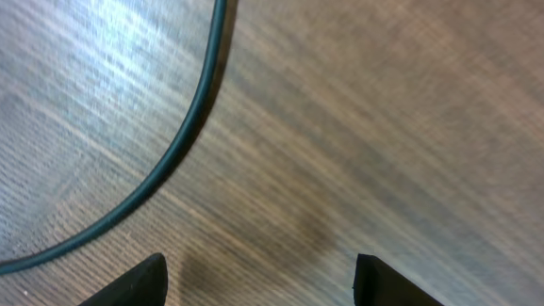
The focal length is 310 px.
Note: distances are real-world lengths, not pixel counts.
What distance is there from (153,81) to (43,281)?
79 mm

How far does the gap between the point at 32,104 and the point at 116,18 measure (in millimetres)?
41

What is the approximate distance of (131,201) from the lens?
4.11 inches

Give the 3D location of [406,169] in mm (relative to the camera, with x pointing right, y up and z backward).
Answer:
(49, -6, -113)

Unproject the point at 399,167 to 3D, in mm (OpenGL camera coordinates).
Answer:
(47, -5, -112)

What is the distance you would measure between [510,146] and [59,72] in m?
0.165

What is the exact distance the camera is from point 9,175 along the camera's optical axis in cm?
10.2

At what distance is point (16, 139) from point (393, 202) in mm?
134

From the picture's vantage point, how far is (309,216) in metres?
0.110

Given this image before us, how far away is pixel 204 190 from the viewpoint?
0.352 feet

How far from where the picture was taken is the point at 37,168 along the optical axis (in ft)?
0.337

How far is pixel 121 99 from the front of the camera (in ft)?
0.343

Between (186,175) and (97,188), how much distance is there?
0.031m

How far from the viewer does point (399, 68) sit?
4.41 inches

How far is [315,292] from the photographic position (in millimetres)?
111

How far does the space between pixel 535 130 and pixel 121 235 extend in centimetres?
15.7

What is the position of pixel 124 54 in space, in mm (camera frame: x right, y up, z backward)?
(-51, 34, -105)

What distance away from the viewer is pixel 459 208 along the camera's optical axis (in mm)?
114
